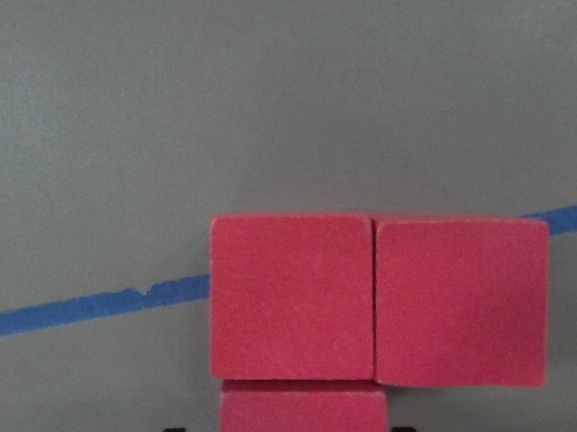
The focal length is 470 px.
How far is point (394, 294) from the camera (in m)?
0.141
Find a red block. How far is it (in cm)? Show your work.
Position in the image: (271, 406)
Edge pixels: (220, 406), (385, 406)
Apparent size = 385 - 220 = 165 px
True size ≈ 5.0 cm
Distance from the camera = focal length · true size / apparent size = 470 · 5.0 / 165 = 14.2 cm
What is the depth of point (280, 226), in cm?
14.2
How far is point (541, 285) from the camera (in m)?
0.139
